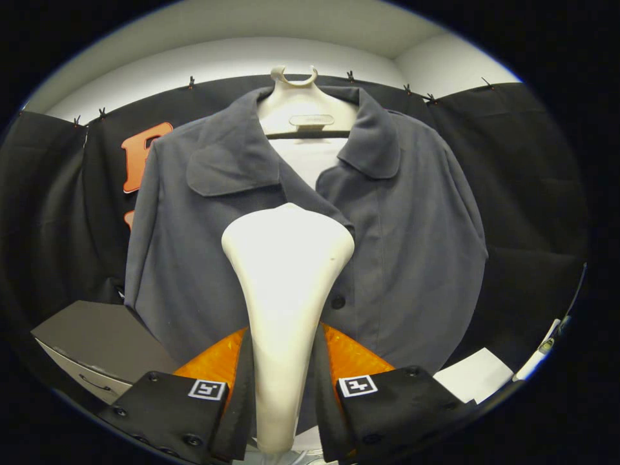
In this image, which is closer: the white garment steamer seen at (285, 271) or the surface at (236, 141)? The white garment steamer seen at (285, 271) is nearer the lens.
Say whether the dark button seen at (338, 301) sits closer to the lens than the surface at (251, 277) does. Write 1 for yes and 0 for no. 0
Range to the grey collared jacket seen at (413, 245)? Roughly 22.5 cm.
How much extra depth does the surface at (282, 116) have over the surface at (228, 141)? The surface at (282, 116) is farther by 3.0 cm.
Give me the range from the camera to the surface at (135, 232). About 17.5 cm.
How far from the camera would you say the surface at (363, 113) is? The depth is 20.9 cm.
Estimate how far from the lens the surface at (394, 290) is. 22.1 cm, roughly.
